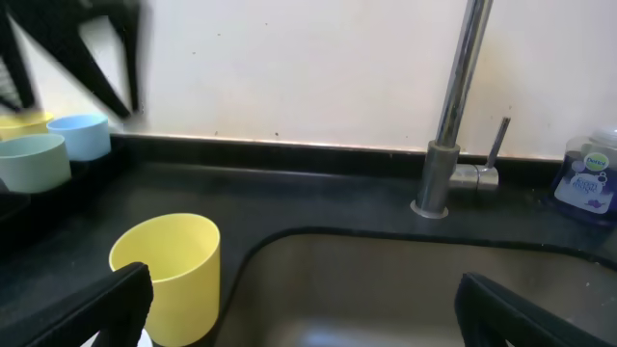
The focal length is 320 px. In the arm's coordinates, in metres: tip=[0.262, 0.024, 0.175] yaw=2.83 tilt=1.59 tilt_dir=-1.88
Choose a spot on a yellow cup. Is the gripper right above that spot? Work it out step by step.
Yellow cup: pixel (172, 242)
Going straight down, the gripper lands: below the picture
Gap right in the picture ~ -0.114 m
Gap up in the picture ~ 0.129 m
Picture right, in the arm's axes = (cos(yaw), sin(yaw)) = (cos(2.83), sin(2.83)) = (-0.952, 0.307)
Picture up, in the arm's axes = (-sin(yaw), cos(yaw)) = (-0.307, -0.952)
Move = gap right * picture right + gap up * picture up = -0.114 * (-0.952, 0.307) + 0.129 * (-0.307, -0.952) = (0.069, -0.158) m
Goal = tip + move = (0.262, 0.024) + (0.069, -0.158) = (0.331, -0.134) m
Length of the move = sqrt(0.069**2 + (-0.158)**2) = 0.172 m
Lined up (within 0.02 m)? 0.172 >= 0.02, so no
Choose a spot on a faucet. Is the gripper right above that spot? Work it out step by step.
Faucet: pixel (444, 174)
Going straight down, the gripper lands: below the picture
Gap right in the picture ~ 0.159 m
Gap up in the picture ~ 0.267 m
Picture right, in the arm's axes = (cos(yaw), sin(yaw)) = (cos(2.83), sin(2.83)) = (-0.952, 0.307)
Picture up, in the arm's axes = (-sin(yaw), cos(yaw)) = (-0.307, -0.952)
Move = gap right * picture right + gap up * picture up = 0.159 * (-0.952, 0.307) + 0.267 * (-0.307, -0.952) = (-0.233, -0.205) m
Goal = tip + move = (0.262, 0.024) + (-0.233, -0.205) = (0.029, -0.181) m
Length of the move = sqrt((-0.233)**2 + (-0.205)**2) = 0.310 m
Lined up (within 0.02 m)? 0.310 >= 0.02, so no
